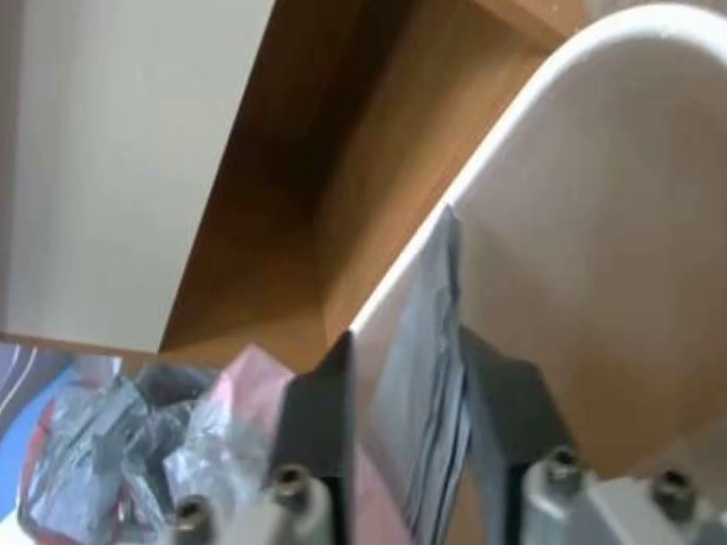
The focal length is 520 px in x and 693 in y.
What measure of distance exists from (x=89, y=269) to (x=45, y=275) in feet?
0.111

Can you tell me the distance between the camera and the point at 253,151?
0.767 metres

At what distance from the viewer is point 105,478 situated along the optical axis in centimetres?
93.2

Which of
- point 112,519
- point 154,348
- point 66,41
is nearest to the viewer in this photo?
point 66,41

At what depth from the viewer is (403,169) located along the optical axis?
581mm

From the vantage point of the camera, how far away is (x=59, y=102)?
0.353 metres

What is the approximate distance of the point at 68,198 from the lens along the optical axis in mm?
401

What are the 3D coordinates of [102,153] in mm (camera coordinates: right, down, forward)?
(-189, -64, 386)

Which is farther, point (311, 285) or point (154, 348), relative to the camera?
point (311, 285)

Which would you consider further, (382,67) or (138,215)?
(382,67)

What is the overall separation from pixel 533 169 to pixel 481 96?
0.335 metres

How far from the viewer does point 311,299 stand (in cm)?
68.5

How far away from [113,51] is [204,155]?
8.7 centimetres

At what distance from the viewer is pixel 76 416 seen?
3.216ft

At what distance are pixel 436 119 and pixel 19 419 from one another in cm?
586.1

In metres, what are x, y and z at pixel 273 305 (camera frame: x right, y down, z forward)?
(-0.110, 0.031, 0.647)

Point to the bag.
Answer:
(426, 412)

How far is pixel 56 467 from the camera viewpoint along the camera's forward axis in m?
0.943
